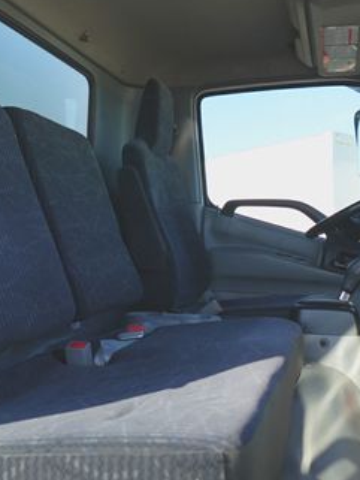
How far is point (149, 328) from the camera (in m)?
1.284
